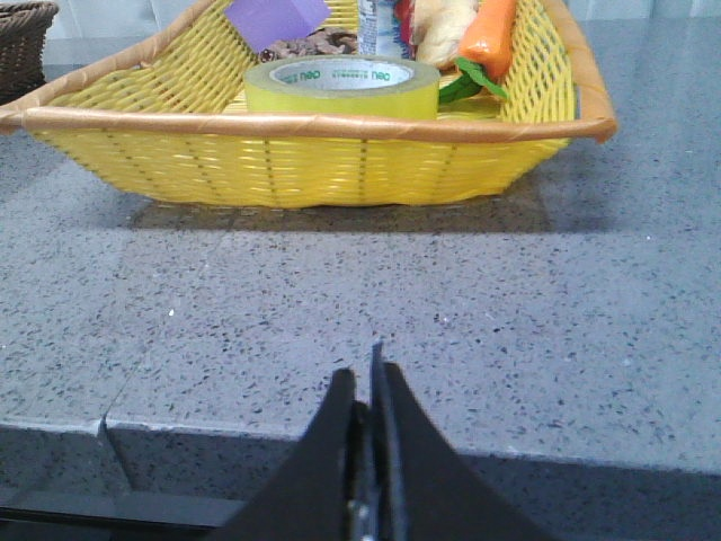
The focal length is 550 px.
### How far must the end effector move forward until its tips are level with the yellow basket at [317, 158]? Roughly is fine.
~17 cm

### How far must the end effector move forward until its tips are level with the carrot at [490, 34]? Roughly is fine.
~35 cm

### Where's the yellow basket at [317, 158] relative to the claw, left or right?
left

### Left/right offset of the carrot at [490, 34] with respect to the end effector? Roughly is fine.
right 9 cm

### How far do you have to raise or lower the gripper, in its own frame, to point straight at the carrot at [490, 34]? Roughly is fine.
up 8 cm

